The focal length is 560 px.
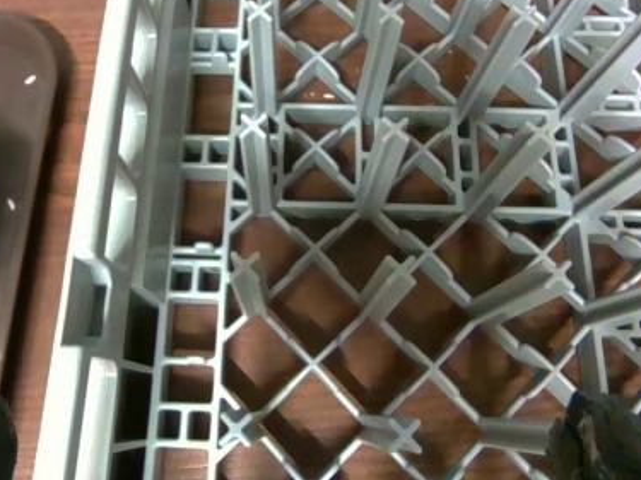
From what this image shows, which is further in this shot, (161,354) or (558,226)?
(558,226)

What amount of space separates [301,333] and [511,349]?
9.9 cm

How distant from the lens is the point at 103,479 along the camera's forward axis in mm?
189

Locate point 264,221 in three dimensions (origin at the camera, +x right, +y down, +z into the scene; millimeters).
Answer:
(-29, -10, 285)

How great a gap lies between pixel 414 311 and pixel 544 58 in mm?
160

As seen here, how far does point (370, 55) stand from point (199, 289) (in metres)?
0.132

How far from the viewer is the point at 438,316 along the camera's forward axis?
0.278 meters

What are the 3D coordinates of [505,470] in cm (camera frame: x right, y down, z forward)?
(8.4, 10.6, 26.1)

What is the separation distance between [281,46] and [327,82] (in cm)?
3.7

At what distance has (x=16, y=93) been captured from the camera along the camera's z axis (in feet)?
0.991

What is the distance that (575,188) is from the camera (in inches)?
11.30

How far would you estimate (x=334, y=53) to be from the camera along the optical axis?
0.302 metres

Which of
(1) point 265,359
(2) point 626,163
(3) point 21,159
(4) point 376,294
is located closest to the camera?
(4) point 376,294

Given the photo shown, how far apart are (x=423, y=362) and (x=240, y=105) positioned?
0.521 feet

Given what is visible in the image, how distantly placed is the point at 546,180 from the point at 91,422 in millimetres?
236

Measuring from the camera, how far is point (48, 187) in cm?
28.9

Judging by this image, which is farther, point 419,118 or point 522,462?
point 419,118

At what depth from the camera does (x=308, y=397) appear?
0.265 m

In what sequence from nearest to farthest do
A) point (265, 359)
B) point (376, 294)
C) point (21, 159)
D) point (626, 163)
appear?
point (376, 294) → point (626, 163) → point (265, 359) → point (21, 159)

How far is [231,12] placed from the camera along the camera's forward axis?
1.027ft

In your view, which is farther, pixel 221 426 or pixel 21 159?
pixel 21 159

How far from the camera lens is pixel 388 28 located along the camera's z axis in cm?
22.5

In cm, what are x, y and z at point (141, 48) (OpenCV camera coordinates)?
(-8.1, -8.6, 24.3)
